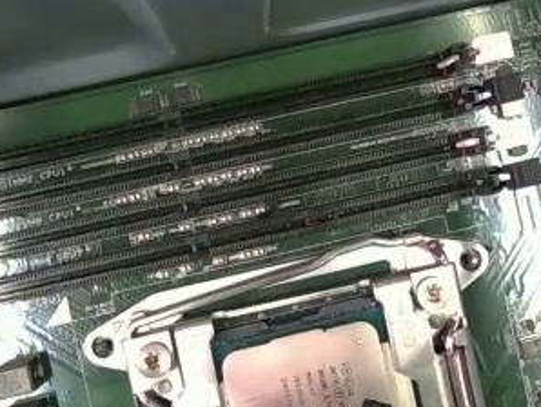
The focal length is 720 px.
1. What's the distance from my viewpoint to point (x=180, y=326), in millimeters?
177 mm
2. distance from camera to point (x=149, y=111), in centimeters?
18.1 cm
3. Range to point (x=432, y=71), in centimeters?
17.9 cm
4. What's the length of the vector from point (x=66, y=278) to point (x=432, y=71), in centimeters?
10.5 cm
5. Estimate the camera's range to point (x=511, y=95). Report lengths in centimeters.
16.7 cm
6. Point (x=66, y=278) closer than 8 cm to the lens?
No
